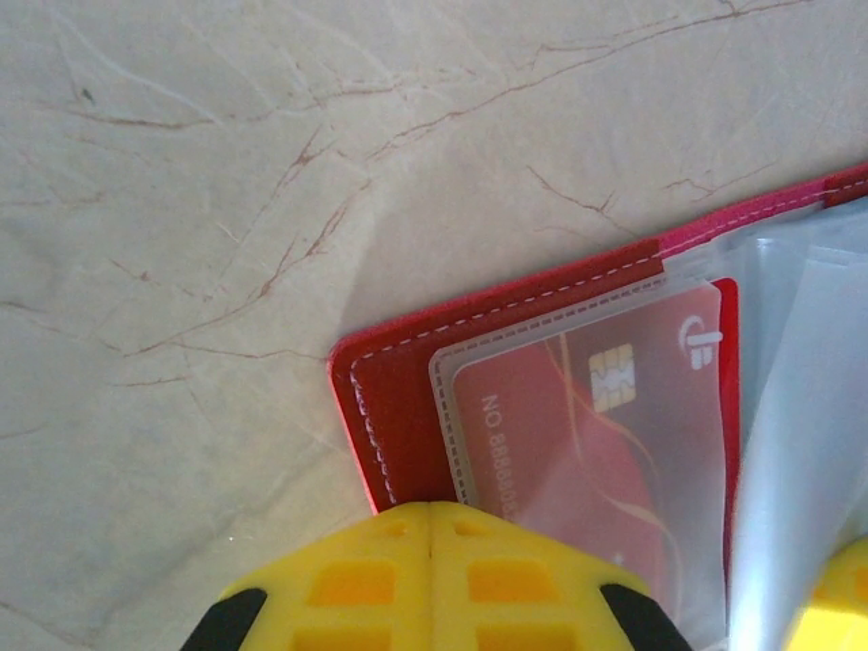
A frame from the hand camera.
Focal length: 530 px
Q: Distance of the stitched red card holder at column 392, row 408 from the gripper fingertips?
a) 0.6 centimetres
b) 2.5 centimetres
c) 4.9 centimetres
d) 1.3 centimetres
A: b
